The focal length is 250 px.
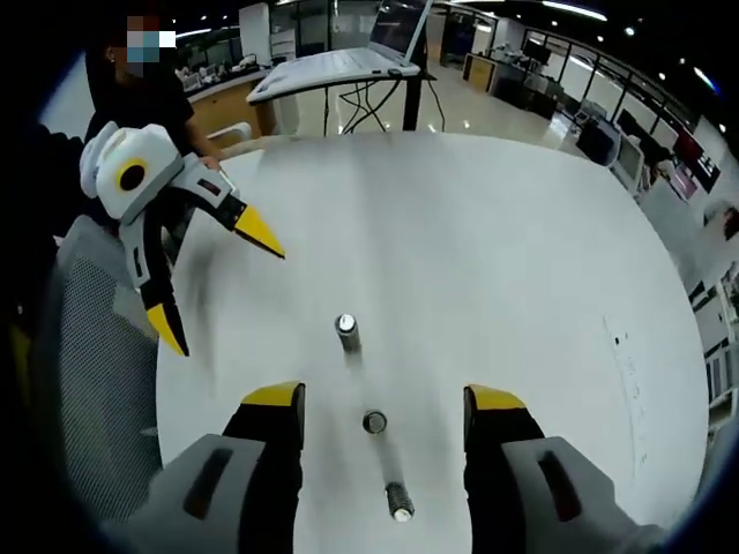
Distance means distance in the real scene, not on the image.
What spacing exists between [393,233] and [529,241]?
191 millimetres

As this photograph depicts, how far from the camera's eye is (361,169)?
0.35 meters

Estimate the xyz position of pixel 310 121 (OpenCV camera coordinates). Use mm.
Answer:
(-713, -1666, 2082)

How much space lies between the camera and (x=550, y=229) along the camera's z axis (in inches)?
12.06

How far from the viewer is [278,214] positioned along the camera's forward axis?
29.9 centimetres

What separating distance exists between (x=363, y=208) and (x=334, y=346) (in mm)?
179

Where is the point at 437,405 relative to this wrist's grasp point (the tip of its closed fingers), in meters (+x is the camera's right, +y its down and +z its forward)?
(0.046, 0.045, 0.062)

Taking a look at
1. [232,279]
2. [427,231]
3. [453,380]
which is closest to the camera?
[453,380]

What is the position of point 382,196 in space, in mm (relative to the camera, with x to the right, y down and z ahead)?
(6, -115, 317)

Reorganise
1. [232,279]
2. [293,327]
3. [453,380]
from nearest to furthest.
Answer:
[453,380], [293,327], [232,279]

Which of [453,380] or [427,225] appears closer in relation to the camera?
[453,380]

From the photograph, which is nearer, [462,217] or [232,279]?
[232,279]

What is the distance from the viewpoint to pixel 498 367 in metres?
0.20

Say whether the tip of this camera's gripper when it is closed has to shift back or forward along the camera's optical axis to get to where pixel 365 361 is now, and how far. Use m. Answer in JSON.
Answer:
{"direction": "forward", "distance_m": 0.081}

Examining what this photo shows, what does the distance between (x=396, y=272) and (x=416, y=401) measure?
13.0cm

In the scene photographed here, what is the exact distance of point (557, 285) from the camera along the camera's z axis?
254mm

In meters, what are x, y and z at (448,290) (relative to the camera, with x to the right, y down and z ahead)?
(0.072, 0.009, 0.246)

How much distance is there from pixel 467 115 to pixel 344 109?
4.856 ft

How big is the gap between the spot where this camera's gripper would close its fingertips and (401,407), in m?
0.08

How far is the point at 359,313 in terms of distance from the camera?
0.756 ft

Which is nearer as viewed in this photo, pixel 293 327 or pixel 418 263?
pixel 293 327

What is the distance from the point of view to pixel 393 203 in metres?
0.31

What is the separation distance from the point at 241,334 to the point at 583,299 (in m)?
0.41

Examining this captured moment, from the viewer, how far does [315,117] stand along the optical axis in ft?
7.04

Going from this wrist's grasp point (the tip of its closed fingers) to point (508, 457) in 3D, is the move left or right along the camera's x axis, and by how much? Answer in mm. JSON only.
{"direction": "right", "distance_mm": 32}

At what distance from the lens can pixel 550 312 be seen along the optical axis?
0.23 m

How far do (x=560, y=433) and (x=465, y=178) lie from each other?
37.8cm
